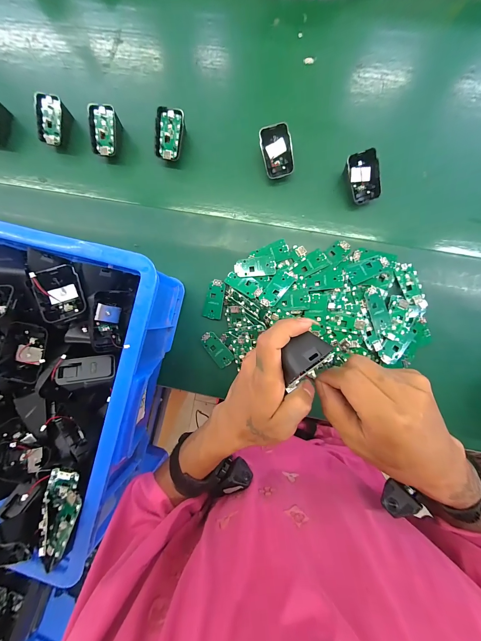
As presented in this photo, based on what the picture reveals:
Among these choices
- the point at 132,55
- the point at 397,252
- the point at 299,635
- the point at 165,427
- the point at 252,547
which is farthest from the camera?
the point at 165,427

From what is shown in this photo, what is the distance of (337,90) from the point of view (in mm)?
417

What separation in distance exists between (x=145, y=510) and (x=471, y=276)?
0.562m

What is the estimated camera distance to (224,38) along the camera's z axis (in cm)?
42.2

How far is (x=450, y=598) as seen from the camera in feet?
0.640

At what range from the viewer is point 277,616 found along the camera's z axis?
0.558ft

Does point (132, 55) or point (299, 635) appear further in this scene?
point (132, 55)

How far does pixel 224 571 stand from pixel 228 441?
0.315 feet

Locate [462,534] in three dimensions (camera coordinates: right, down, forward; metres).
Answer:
(0.234, 0.226, 0.265)

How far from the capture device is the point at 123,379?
285mm

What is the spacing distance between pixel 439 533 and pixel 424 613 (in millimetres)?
136

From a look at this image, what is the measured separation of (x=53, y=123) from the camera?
0.417 metres

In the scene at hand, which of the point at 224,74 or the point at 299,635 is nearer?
the point at 299,635

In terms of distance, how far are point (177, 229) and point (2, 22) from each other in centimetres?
49.1

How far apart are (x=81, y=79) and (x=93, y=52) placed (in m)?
0.049

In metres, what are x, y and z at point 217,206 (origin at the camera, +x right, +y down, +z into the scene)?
(-0.039, -0.192, 0.424)

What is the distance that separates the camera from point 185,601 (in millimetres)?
192

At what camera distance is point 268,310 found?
0.386 m

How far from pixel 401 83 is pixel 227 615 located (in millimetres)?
676

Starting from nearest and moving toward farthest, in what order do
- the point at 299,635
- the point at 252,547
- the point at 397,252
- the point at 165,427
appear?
the point at 299,635
the point at 252,547
the point at 397,252
the point at 165,427

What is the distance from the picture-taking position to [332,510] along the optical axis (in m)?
0.267

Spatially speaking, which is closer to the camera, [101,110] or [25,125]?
[101,110]

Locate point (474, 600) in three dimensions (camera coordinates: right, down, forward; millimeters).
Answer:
(185, 221, 198)
